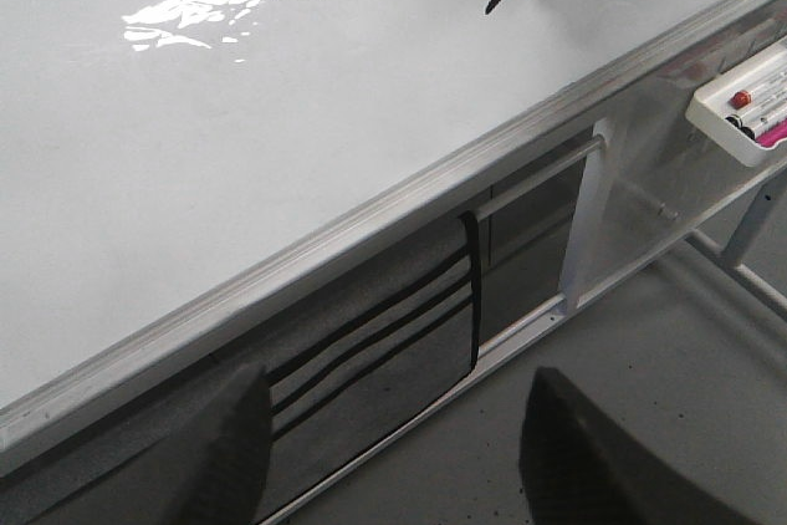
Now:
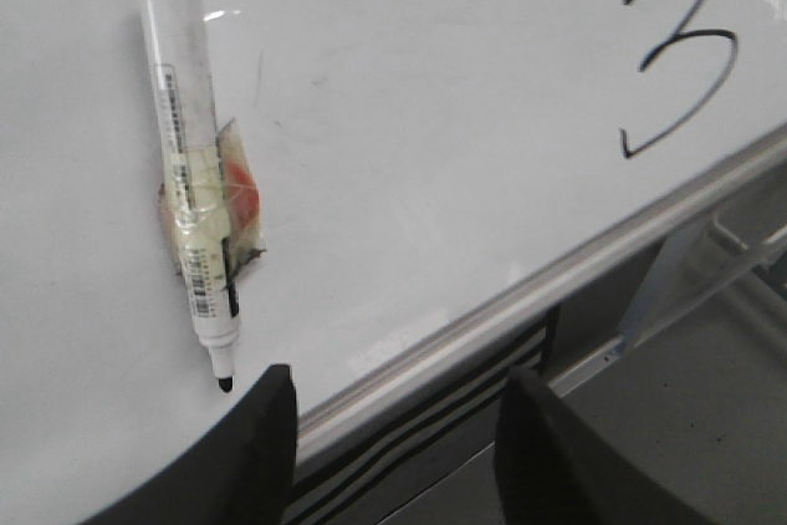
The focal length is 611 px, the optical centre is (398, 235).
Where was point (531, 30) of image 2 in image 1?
out of view
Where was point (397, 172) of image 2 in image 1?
[308, 80]
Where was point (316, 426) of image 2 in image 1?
[255, 279]
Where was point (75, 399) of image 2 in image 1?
[70, 238]
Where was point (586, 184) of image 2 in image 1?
[462, 100]
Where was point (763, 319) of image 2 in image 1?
[723, 304]
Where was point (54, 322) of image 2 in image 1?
[55, 176]
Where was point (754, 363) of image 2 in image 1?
[714, 346]
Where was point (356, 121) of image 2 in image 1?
[273, 38]
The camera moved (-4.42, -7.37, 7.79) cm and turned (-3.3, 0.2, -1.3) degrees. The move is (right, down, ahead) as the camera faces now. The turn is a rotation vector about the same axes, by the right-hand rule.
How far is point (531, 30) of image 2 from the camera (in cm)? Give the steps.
Match in image 1: out of view, so can't triangulate
Depth: about 23.0 cm
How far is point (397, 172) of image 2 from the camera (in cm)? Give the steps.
Match in image 1: (308, 80)
Lens distortion: small
Corrected for the turn = (308, 80) rotated by (3.3, -0.2, 1.3) degrees = (308, 40)
Parallax in y = 40 - 172 = -132 px
Pixels from centre = 40 - 235 = -195 px
Depth = (focal length * move down - pixels from centre * move ahead) / parallax = (611 * (-7.37) - (-195) * 7.79) / (-132) = (-4503.07 - (-1519.05)) / (-132) = -2984.02 / (-132) = 22.6 cm
